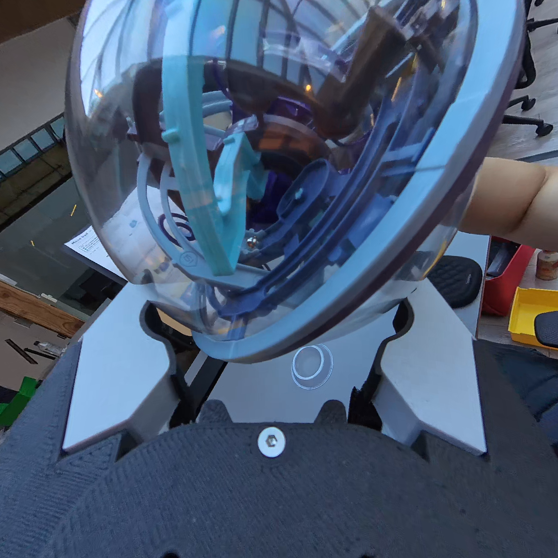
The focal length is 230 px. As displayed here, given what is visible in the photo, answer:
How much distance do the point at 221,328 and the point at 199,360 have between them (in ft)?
2.73

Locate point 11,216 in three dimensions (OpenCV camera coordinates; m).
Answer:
(-4.748, -1.105, 4.150)

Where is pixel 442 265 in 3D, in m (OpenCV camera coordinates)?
(0.357, -0.030, 0.511)

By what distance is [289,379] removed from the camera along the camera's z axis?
57.6 centimetres

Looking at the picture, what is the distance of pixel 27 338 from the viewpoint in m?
2.73

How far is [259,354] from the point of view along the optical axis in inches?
2.96

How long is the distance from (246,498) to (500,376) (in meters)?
0.07

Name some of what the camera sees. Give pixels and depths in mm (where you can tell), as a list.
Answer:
- maze ball [271,169]: 76 mm
- red bin [507,280]: 940 mm
- clear plastic maze sphere [271,145]
- glossy table [259,389]: 610 mm
- yellow bin [525,314]: 959 mm

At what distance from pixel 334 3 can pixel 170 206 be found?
7.6 cm

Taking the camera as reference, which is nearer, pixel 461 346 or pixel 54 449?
pixel 54 449

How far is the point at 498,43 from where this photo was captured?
0.05m

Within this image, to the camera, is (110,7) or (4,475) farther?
(110,7)

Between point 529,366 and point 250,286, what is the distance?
2.105ft

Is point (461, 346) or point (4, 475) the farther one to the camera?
point (461, 346)

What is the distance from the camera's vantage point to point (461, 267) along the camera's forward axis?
19.10 inches

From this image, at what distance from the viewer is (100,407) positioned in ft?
0.20

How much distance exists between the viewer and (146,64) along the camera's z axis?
66 millimetres

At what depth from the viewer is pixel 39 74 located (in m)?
3.01
